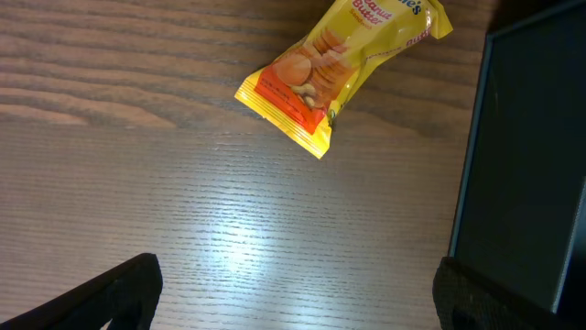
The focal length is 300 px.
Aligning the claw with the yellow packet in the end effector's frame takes zero centimetres to the right and four centimetres up.
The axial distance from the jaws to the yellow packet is ten centimetres.
